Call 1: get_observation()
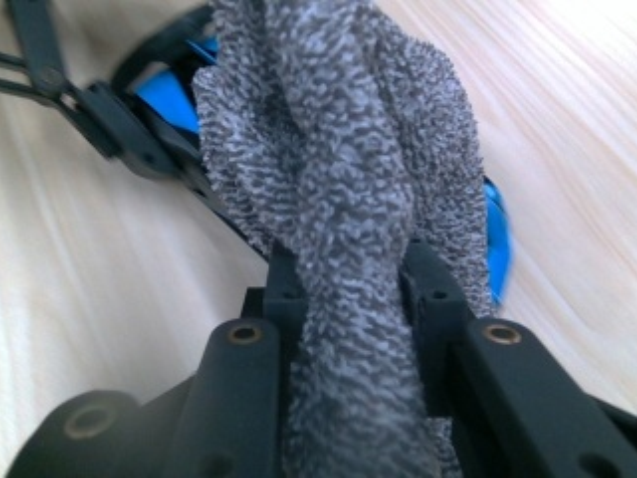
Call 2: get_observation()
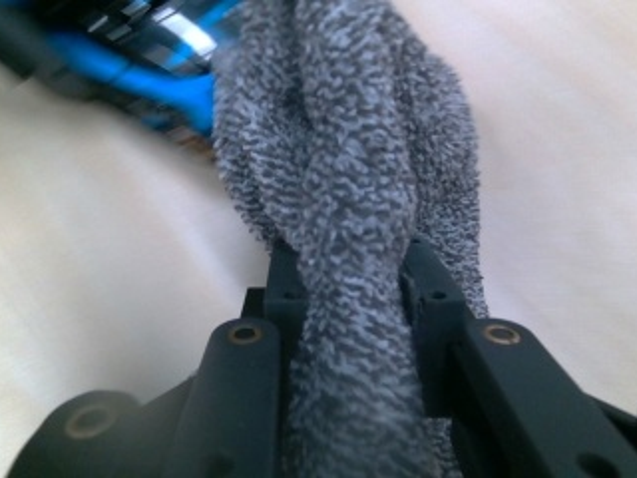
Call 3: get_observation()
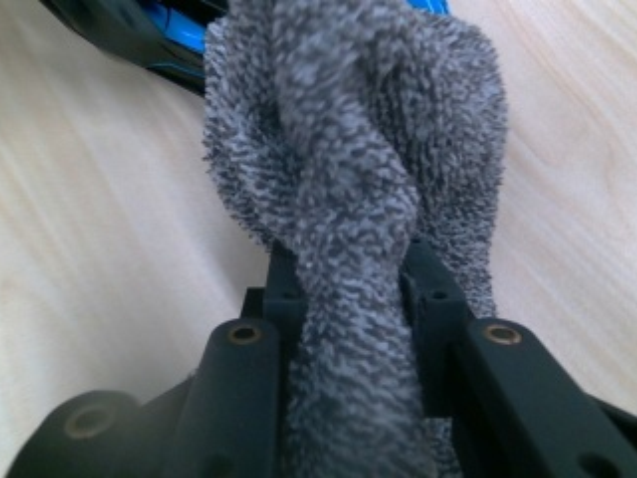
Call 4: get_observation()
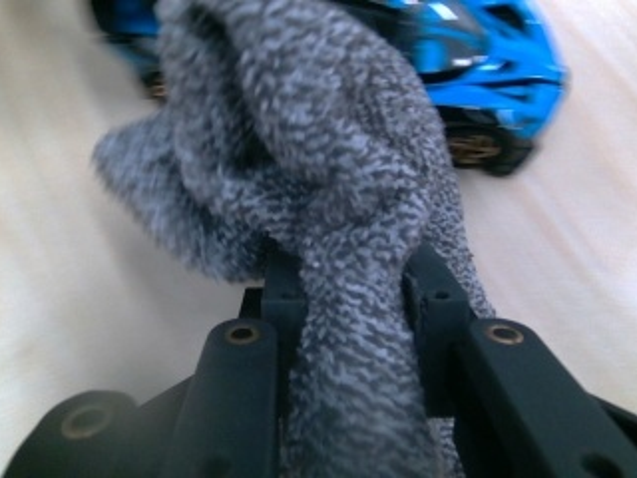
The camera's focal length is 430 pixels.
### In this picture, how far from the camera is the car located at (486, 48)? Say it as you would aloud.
five inches

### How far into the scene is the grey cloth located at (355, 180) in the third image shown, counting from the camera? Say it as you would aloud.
three inches

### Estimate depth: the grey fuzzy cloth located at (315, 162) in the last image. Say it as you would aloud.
three inches

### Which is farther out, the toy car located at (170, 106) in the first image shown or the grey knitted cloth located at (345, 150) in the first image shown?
the toy car

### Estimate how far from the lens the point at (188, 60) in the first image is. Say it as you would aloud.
six inches

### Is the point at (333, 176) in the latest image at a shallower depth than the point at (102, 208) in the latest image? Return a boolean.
true

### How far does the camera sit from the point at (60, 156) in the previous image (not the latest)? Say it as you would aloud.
five inches

